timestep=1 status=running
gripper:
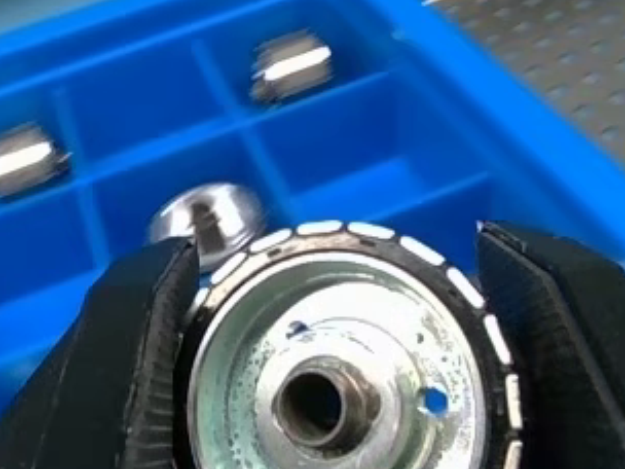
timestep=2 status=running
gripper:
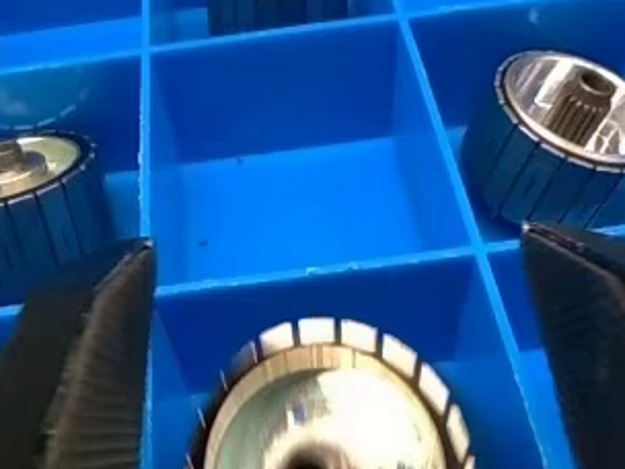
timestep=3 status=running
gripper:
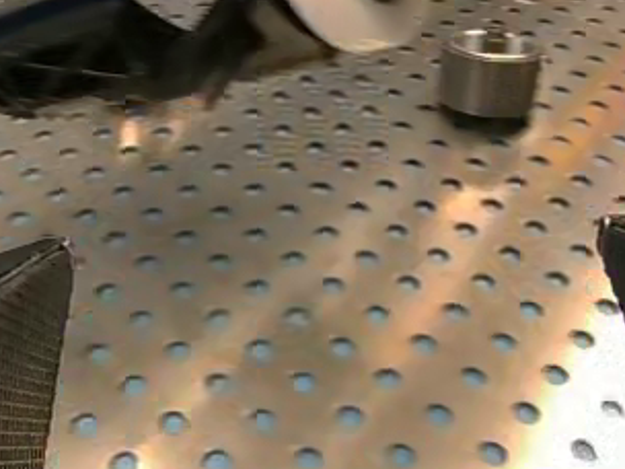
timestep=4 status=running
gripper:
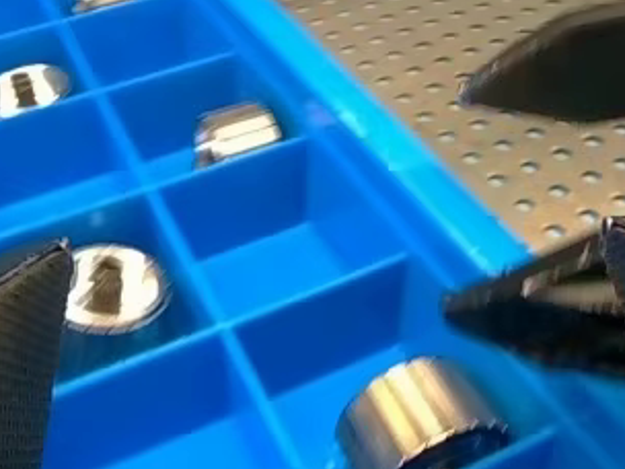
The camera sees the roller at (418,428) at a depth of 17.7 cm.
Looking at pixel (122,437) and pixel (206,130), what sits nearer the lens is pixel (122,437).
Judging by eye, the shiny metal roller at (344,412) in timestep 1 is 8.0 cm from the camera.
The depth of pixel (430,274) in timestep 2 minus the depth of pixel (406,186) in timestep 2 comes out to -4.1 cm.
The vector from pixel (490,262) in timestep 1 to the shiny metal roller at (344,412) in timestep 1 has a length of 3.0 cm.
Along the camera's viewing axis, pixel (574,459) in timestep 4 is 16.9 cm out.
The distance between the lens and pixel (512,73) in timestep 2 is 16.6 cm.
